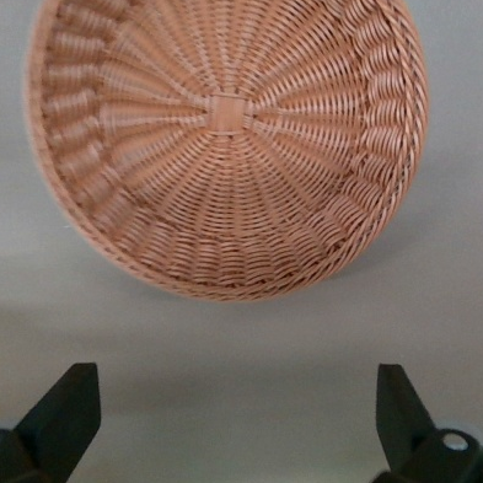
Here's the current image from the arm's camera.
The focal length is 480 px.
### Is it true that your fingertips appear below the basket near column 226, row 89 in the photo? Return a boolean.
true

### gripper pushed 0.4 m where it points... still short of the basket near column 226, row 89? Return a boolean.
false

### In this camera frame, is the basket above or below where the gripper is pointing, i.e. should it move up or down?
up

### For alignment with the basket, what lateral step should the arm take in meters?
left by 0.027

